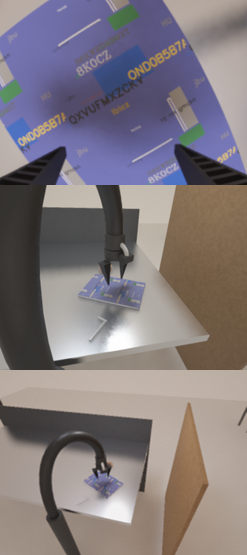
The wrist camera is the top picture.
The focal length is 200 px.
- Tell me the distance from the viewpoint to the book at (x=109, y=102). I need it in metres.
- Along the camera's viewing axis, the book at (x=109, y=102) is 0.141 m out.
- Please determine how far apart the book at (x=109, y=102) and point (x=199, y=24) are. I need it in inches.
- From the book at (x=109, y=102) to point (x=199, y=24) it is 3.8 in.
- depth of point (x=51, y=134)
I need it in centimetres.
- Measured from the camera, point (x=51, y=134) is 14.3 cm away.
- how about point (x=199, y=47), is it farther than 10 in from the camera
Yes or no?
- No.
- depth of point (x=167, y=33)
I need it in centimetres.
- Point (x=167, y=33) has a depth from the camera of 13.5 cm.
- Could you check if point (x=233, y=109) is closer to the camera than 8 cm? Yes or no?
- No.
